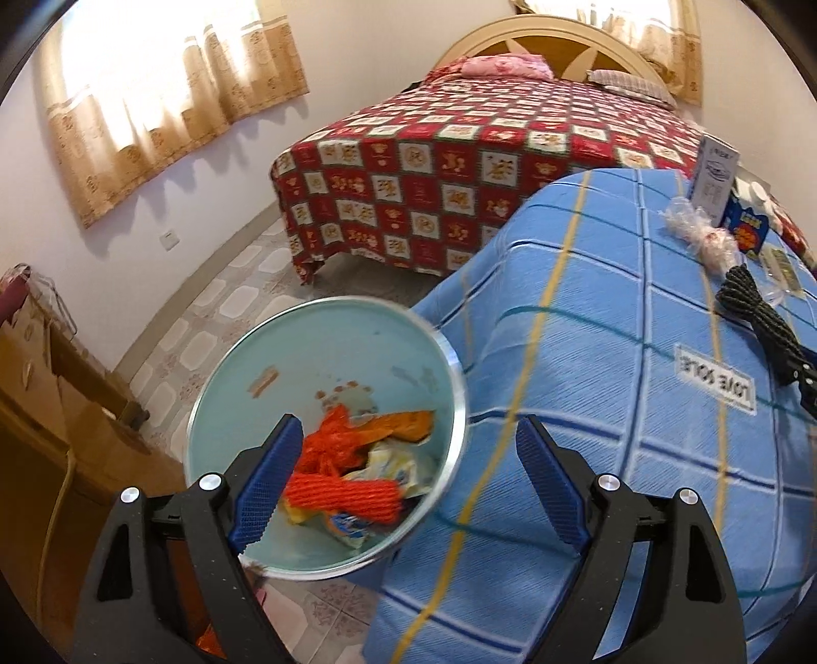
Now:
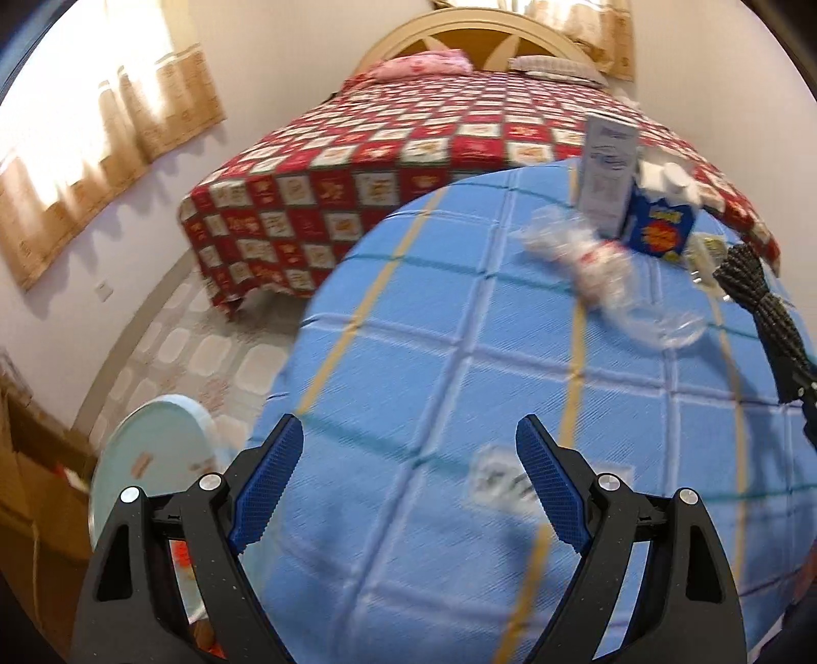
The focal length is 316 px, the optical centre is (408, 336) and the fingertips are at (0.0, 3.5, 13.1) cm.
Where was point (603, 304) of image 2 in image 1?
[722, 269]
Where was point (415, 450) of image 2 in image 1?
[640, 339]
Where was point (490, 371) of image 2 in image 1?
[665, 298]
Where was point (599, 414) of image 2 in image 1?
[730, 339]
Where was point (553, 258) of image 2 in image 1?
[684, 235]
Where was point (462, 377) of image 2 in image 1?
[650, 298]
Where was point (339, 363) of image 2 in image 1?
[564, 274]
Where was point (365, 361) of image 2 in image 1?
[584, 275]
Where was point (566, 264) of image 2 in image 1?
[693, 241]
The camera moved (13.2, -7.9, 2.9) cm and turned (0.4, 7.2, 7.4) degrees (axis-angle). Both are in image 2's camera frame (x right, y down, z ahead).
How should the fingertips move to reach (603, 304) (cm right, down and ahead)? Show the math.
Match in image 1: (722, 269)
Lens distortion: too large to triangulate
Estimated depth ~ 19.4 cm
Right of the camera ~ 13.9 cm
Down from the camera ~ -2.2 cm
Offset = (right, down, depth) - fingertips = (13.9, -2.2, 19.4) - (0.0, 3.5, 13.1) = (13.9, -5.7, 6.3) cm
Is that point where the fingertips would close? no
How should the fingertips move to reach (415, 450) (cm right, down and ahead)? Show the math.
Match in image 1: (640, 339)
Lens distortion: too large to triangulate
Estimated depth ~ 16.6 cm
Right of the camera ~ 0.4 cm
Down from the camera ~ 6.3 cm
Offset = (right, down, depth) - fingertips = (0.4, 6.3, 16.6) - (0.0, 3.5, 13.1) = (0.4, 2.8, 3.5) cm
Is that point where the fingertips would close? no
